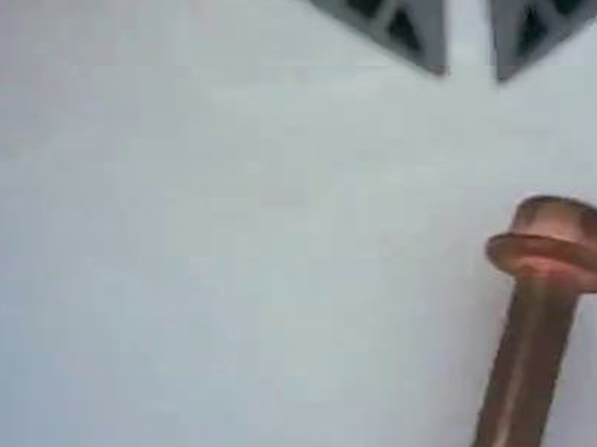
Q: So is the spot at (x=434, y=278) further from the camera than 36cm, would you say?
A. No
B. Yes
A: A
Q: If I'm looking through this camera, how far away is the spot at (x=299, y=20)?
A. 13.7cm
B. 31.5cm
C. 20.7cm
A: C
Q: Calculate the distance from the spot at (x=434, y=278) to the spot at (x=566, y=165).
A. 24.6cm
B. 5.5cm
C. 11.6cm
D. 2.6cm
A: B
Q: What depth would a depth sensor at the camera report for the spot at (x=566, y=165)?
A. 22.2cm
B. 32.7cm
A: A
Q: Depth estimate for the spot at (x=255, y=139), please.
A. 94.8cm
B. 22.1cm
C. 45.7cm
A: B
